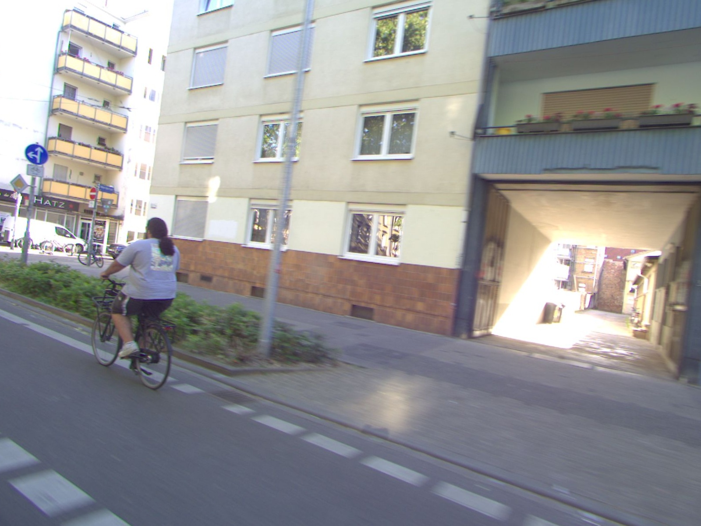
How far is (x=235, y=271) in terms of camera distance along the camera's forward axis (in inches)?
587

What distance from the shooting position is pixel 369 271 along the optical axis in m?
12.0

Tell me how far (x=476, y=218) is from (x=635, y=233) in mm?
8026

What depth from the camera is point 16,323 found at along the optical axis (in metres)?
7.52

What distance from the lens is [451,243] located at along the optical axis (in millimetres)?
10833

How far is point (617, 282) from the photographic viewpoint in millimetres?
61857

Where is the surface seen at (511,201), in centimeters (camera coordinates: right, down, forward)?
(465, -170, 1232)

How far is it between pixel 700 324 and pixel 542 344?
4.02 metres

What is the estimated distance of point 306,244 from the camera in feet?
43.8

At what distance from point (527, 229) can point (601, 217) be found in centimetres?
259

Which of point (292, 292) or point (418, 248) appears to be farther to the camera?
point (292, 292)

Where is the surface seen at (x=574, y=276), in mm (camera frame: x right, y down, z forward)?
(31928, 1809, 60287)

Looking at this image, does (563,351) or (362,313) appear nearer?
(563,351)

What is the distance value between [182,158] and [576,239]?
1643 centimetres

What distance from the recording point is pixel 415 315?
1119 cm

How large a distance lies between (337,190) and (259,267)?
12.1ft

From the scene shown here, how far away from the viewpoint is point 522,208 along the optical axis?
13.1 meters

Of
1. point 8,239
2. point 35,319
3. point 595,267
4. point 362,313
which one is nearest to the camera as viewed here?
point 35,319

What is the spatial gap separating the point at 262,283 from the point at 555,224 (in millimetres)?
10358

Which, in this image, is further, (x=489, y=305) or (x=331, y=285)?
(x=331, y=285)

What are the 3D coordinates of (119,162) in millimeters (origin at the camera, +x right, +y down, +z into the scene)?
(-16975, -7068, 32758)

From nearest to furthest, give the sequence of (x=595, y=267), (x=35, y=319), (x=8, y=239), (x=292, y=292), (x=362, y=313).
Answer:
1. (x=35, y=319)
2. (x=362, y=313)
3. (x=292, y=292)
4. (x=8, y=239)
5. (x=595, y=267)

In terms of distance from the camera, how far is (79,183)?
107 feet
